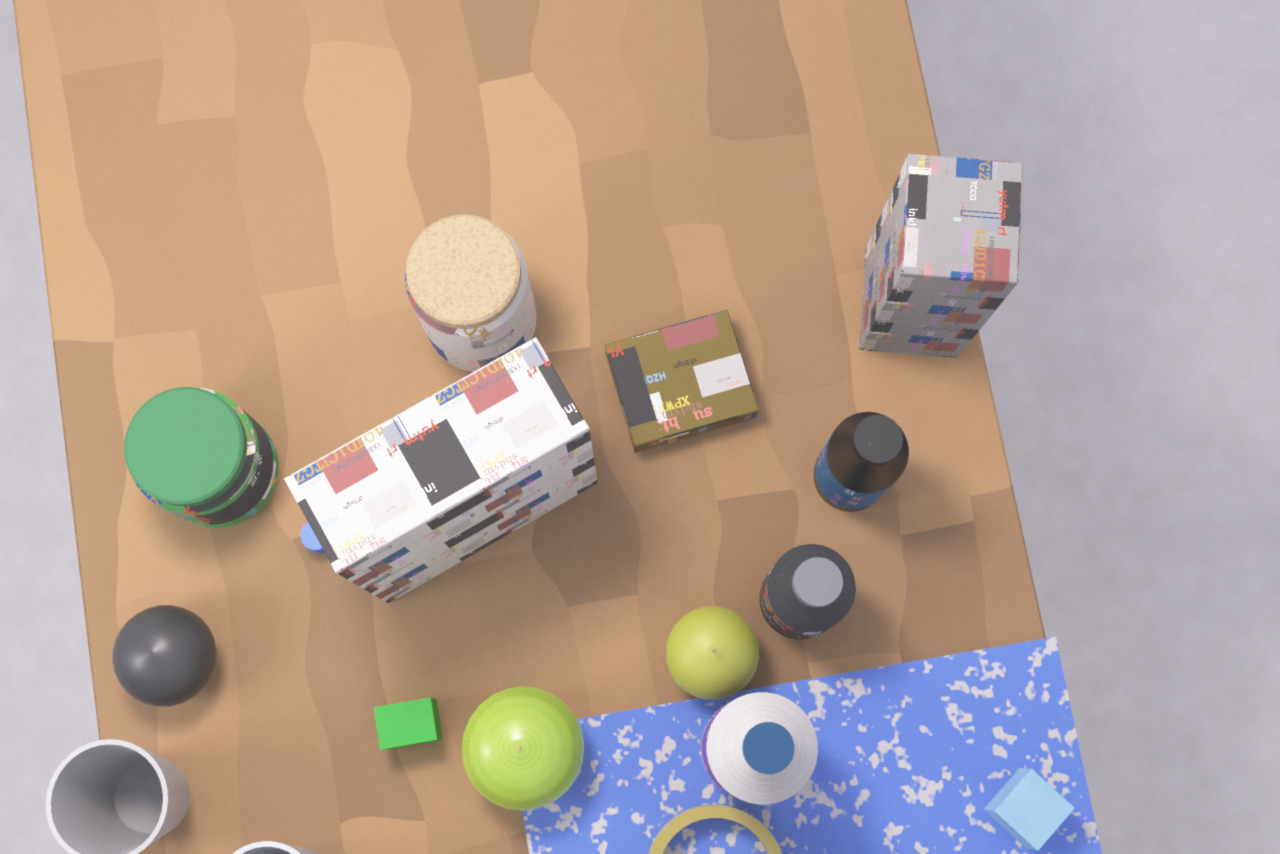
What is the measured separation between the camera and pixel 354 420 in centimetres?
120.1

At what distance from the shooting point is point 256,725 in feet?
3.814

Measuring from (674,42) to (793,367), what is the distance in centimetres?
25.6

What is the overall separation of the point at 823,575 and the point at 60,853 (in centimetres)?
126.2

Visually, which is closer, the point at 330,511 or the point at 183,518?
the point at 330,511

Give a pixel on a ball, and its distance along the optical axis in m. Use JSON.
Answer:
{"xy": [164, 655], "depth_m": 1.106}

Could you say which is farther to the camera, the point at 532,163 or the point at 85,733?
the point at 85,733

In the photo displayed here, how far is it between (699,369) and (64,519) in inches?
44.66

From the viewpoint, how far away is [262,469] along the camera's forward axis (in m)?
1.142

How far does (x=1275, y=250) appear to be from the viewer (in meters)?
2.103

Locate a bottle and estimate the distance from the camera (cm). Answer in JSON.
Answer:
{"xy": [860, 461], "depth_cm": 106.9}

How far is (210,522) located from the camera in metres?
1.154

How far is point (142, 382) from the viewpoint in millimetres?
1206

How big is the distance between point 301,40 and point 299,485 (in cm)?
41.9

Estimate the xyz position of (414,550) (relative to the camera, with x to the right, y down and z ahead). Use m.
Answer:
(-0.137, 0.075, 1.044)

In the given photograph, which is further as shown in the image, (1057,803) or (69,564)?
(69,564)

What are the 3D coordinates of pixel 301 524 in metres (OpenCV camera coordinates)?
(-0.234, 0.067, 1.188)

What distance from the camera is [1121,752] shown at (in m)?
1.992

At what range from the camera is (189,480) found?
1.091 meters
